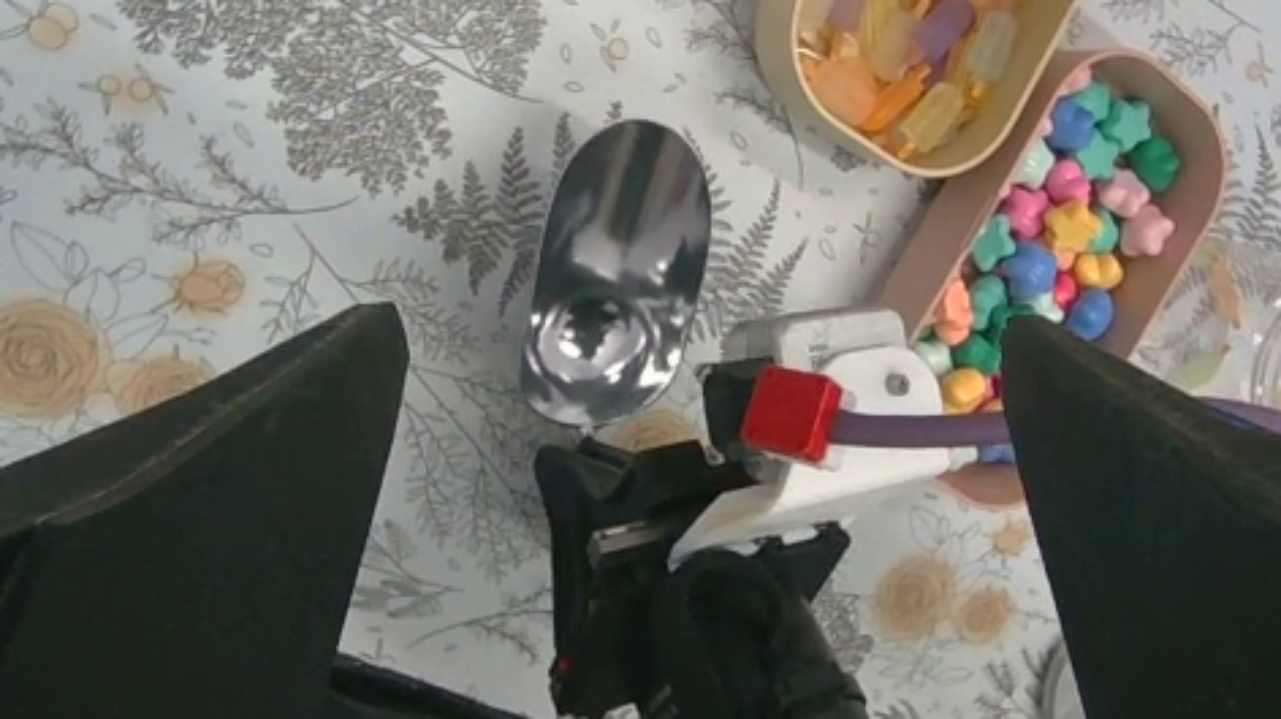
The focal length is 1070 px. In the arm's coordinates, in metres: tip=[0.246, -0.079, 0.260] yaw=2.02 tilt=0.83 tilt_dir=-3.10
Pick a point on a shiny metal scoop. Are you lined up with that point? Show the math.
Shiny metal scoop: at (631, 212)
Spot straight below the gripper: (435, 175)
Offset right in the picture: about 0.058 m
Offset up in the picture: about -0.011 m
Picture right, in the arm's axes = (cos(yaw), sin(yaw)) = (cos(2.02), sin(2.02)) = (-0.434, 0.901)
Picture up, in the arm's axes = (-sin(yaw), cos(yaw)) = (-0.901, -0.434)
Move = offset right * picture right + offset up * picture up = 0.058 * (-0.434, 0.901) + (-0.011) * (-0.901, -0.434) = (-0.015, 0.057) m
New position = tip + move = (0.246, -0.079) + (-0.015, 0.057) = (0.231, -0.022) m
Distance to move = sqrt((-0.015)^2 + 0.057^2) = 0.059 m
Lined up (within 0.02 m)? 0.059 >= 0.02, so no
